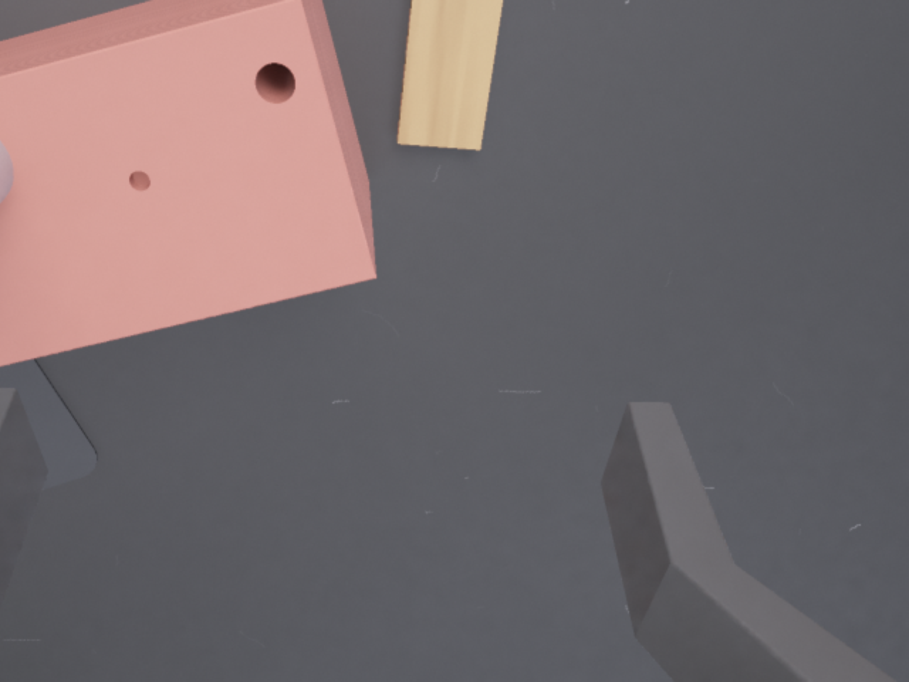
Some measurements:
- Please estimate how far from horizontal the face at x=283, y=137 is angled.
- 0 deg
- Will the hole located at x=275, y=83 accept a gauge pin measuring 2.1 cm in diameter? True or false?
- false
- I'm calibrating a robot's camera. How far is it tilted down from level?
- 59 deg
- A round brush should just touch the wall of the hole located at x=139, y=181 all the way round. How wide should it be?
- 0.5 cm
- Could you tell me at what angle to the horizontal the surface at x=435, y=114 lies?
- 0 deg
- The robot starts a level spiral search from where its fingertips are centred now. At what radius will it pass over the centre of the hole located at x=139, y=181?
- 5.1 cm
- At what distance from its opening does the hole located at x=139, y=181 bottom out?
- 0.4 cm
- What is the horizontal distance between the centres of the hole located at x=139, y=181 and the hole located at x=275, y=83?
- 4.4 cm
